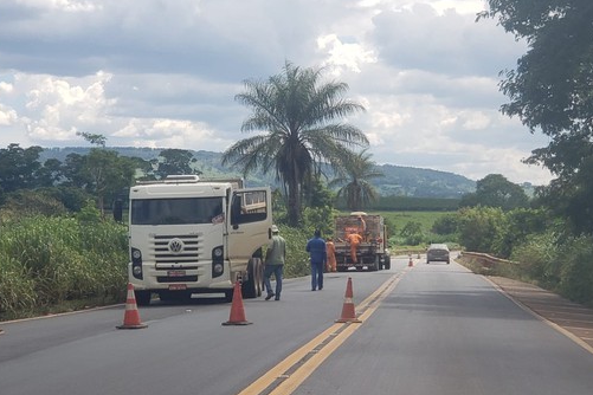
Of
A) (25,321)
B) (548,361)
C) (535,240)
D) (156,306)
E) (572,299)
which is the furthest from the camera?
(535,240)

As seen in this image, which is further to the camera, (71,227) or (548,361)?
(71,227)

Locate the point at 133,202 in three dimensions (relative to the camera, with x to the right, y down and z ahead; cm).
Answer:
(-395, 13, 2479)

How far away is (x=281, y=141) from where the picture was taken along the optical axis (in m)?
53.0

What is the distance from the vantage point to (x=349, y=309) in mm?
18751

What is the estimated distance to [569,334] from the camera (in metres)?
17.9

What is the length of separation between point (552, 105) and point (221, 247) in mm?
11633

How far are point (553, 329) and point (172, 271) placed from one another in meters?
9.47

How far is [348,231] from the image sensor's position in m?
52.2

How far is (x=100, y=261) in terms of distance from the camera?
25.4 metres

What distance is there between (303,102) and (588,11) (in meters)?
25.5

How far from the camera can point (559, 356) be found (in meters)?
14.3

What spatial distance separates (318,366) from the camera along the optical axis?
495 inches

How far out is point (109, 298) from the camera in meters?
25.7

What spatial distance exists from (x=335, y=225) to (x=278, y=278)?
2727 centimetres

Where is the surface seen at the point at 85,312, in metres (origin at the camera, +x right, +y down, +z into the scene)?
(-4.53, 2.48, 22.07)

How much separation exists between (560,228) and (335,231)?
1902 cm

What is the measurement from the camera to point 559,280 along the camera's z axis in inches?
1415

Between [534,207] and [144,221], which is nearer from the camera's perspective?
[144,221]

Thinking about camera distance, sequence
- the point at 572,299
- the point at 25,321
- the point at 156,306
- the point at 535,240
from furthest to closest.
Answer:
1. the point at 535,240
2. the point at 572,299
3. the point at 156,306
4. the point at 25,321

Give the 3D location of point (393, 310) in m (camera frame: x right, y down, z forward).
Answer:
(2.12, 2.47, 22.29)

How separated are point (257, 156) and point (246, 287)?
2672 centimetres

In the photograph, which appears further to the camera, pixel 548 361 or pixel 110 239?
pixel 110 239
